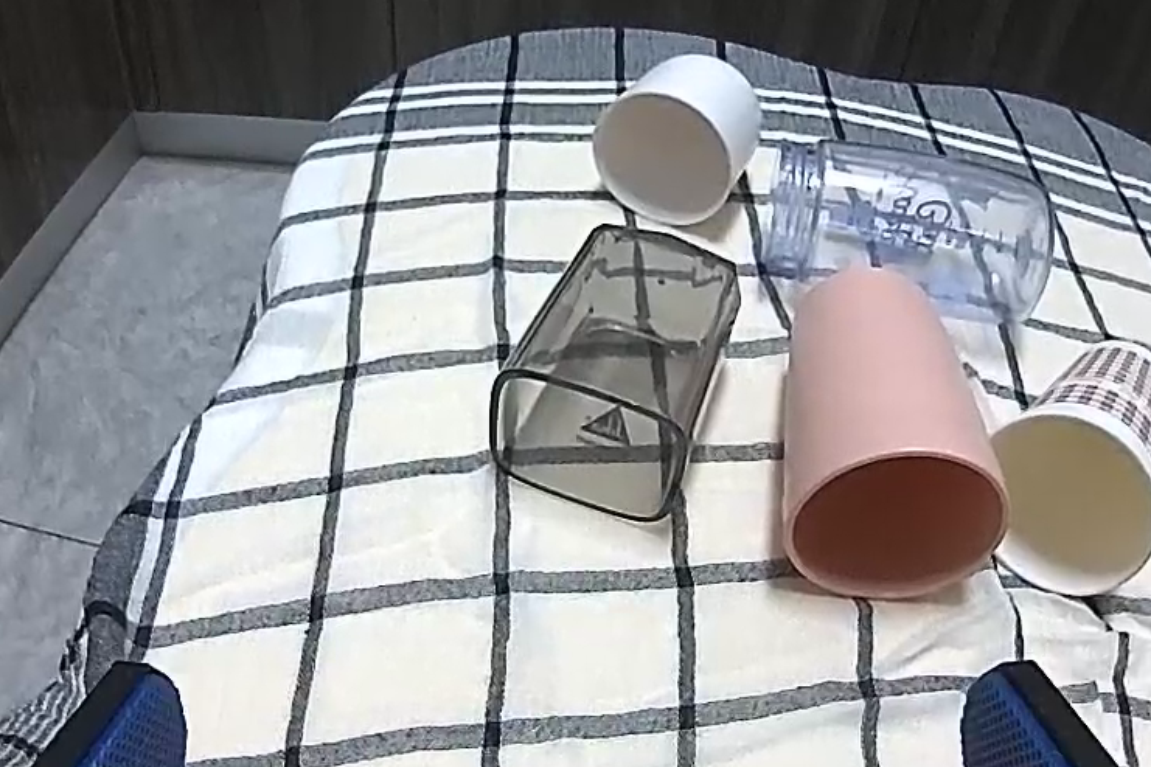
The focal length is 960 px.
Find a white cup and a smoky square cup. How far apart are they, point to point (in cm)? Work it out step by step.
White cup: at (676, 138), depth: about 41.0 cm
Smoky square cup: at (617, 395), depth: about 29.7 cm
Gap across the image: about 11.9 cm
Depth gap = 41.0 - 29.7 = 11.3 cm
Distance = sqrt(gap across the image^2 + depth gap^2) = sqrt(11.9^2 + 11.3^2) = 16.4 cm
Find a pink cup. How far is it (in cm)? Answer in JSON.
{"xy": [878, 458], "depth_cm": 26.9}
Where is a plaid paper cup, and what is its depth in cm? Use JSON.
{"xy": [1088, 471], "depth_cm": 29.2}
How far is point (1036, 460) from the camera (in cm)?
30.4
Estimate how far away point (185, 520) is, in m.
0.315
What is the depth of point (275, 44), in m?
1.085
